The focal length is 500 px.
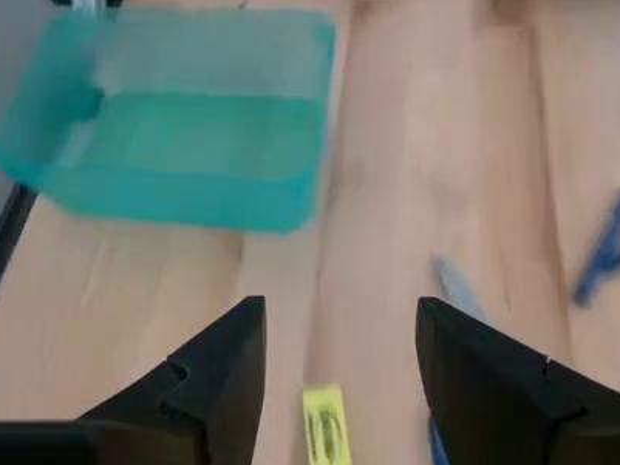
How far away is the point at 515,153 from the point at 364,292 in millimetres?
137

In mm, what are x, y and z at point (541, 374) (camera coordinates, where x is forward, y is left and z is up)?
(71, -33, -20)

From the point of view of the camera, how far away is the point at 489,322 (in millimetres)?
274

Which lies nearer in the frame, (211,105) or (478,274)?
(478,274)

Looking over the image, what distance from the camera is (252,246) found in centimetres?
30.5

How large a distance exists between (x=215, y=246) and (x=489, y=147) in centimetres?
18.6

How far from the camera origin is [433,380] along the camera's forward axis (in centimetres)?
9.6

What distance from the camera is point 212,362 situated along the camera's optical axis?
0.073 m

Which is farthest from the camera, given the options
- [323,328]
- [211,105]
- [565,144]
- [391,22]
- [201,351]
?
[391,22]

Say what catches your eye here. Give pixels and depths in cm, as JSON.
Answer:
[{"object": "small yellow eraser", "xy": [327, 439], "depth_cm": 25.0}, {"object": "teal tray", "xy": [181, 121], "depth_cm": 35.4}]

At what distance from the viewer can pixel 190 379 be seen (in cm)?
6.8

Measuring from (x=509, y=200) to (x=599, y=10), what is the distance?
19.1 centimetres

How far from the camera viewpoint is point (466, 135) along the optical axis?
0.334 metres

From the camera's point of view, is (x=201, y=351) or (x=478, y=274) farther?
(x=478, y=274)

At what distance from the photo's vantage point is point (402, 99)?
351 mm

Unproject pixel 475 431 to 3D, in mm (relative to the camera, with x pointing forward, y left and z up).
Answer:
(80, -26, -32)

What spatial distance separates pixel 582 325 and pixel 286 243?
168 mm

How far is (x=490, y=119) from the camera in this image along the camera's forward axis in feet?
1.108
